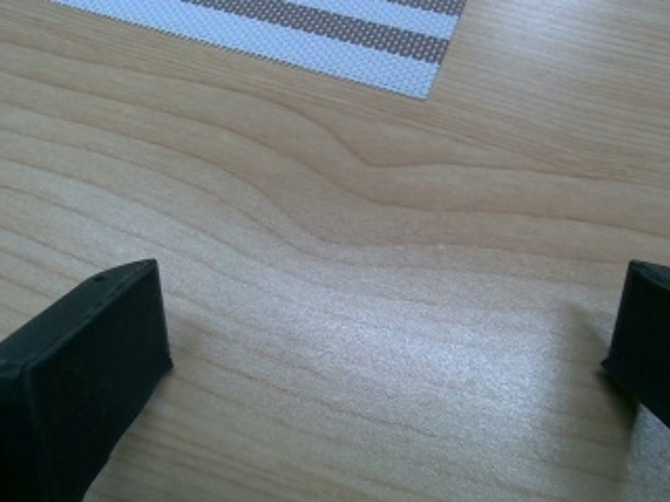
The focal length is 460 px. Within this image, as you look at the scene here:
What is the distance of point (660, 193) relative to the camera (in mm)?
114

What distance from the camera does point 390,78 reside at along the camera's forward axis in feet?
0.433

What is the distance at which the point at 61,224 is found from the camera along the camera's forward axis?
0.115 meters

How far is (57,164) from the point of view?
122mm

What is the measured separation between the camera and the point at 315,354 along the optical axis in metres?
0.100

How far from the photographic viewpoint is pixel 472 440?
92 millimetres

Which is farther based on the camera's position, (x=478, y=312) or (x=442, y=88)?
(x=442, y=88)

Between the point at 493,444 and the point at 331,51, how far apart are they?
11.4 cm

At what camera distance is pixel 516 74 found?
5.20 inches

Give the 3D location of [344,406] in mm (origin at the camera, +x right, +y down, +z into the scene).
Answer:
(2, 33, 95)

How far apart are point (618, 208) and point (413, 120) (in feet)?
0.189

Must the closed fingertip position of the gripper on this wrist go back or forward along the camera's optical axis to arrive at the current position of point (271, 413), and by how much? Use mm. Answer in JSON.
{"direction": "back", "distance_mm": 17}

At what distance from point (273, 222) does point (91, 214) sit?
1.82 inches

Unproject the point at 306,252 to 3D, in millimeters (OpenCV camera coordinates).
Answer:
(-7, 0, 109)

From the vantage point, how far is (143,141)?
12.5 cm

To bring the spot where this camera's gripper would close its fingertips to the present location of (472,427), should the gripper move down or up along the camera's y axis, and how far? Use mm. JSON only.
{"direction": "down", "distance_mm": 30}

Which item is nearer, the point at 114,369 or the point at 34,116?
the point at 114,369

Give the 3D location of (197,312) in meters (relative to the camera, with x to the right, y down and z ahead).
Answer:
(-0.031, 0.014, 0.104)

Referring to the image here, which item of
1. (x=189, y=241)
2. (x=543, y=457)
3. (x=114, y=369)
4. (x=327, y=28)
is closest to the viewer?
(x=114, y=369)

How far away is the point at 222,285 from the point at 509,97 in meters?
0.095

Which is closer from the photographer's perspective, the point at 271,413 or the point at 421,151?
the point at 271,413

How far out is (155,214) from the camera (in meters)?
0.115

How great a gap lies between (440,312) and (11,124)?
0.127 meters

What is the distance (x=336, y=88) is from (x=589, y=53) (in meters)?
0.078

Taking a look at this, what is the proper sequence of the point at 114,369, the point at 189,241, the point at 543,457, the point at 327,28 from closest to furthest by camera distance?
the point at 114,369 < the point at 543,457 < the point at 189,241 < the point at 327,28

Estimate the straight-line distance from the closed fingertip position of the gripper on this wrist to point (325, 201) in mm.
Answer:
24

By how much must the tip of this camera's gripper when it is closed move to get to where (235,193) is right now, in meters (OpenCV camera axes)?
(-0.037, -0.021, 0.004)
